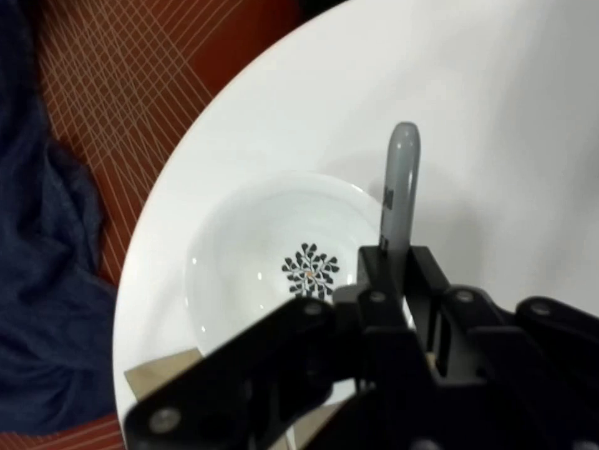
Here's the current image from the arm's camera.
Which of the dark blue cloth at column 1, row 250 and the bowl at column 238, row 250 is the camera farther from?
The dark blue cloth is the farther one.
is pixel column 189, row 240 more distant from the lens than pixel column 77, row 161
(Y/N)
N.
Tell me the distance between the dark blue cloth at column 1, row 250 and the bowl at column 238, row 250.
Approximately 18.0 in.
